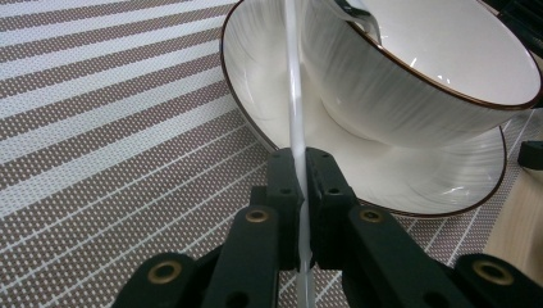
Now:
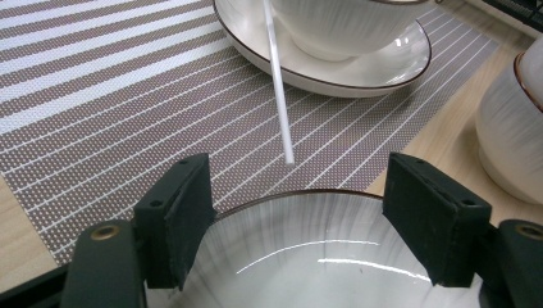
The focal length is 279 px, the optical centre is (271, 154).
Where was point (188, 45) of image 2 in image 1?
[180, 105]
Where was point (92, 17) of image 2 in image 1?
[41, 51]
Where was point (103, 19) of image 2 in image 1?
[57, 56]
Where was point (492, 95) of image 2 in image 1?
out of view
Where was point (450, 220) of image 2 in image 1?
on the gripper
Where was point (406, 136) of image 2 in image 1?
hidden
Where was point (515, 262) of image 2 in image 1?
on the gripper
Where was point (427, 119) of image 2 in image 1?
[488, 228]
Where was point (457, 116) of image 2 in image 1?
[522, 219]
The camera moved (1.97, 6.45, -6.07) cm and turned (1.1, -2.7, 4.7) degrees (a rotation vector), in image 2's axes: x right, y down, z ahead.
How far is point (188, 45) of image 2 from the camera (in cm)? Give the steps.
In image 1: (180, 105)
Lens distortion: small
Without the rotation = (180, 105) rotated by (-1.1, 2.7, -4.7) degrees = (191, 118)
Shift in y = 118 - 45 = 73 px
Pixels from centre = 118 - 154 = -36 px
Depth = (focal length * move down - pixels from centre * move ahead) / shift = (279 * 6.45 - (-36) * (-6.07)) / 73 = (1799.55 - 218.52) / 73 = 1581.03 / 73 = 21.7 cm
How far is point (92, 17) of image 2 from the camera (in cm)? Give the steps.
In image 1: (41, 51)
Lens distortion: small
Without the rotation = (41, 51) rotated by (-1.1, 2.7, -4.7) degrees = (57, 78)
Shift in y = 78 - 17 = 61 px
Pixels from centre = 78 - 154 = -76 px
Depth = (focal length * move down - pixels from centre * move ahead) / shift = (279 * 6.45 - (-76) * (-6.07)) / 61 = (1799.55 - 461.32) / 61 = 1338.23 / 61 = 21.9 cm
